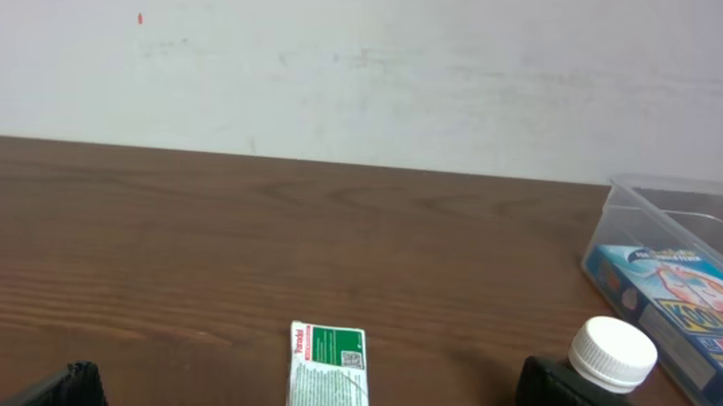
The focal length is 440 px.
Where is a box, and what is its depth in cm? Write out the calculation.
Position in the image: (325, 395)
Endpoints: (288, 394), (368, 394)
Size in the image = 368 - 288 = 80 px
Actual size ~ 4.8 cm
Distance from the camera = focal length * actual size / size in the image = 440 * 4.8 / 80 = 26.4 cm
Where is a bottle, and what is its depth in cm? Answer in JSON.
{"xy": [612, 354], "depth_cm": 19.4}
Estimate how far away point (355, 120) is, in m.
0.586
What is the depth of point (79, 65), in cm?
56.7
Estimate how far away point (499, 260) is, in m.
0.446
